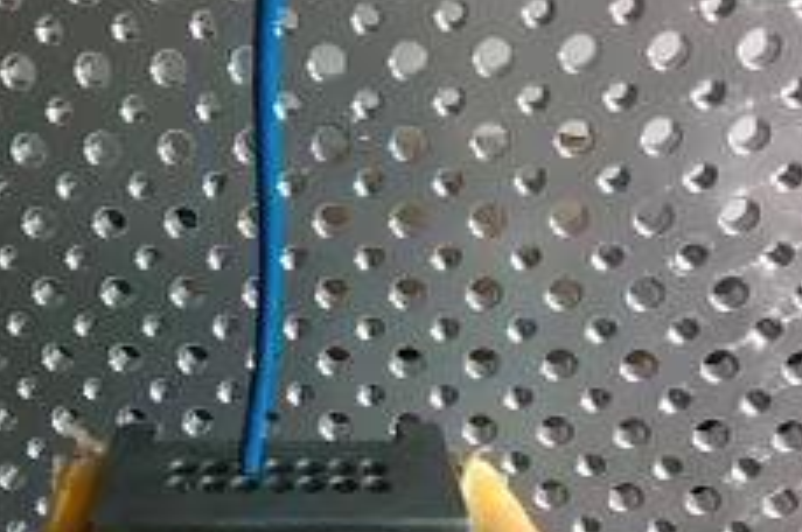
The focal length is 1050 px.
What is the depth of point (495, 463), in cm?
29.7
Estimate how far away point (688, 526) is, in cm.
29.7
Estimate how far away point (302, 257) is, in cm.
28.3
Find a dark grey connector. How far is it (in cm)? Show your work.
Pixel: (278, 491)
Edges: (92, 516), (467, 516)
Span in pixels = 467 - 92 = 375 px
Physical span: about 4.1 cm
Depth = focal length * physical span / span in pixels = 1050 * 4.1 / 375 = 11.5 cm
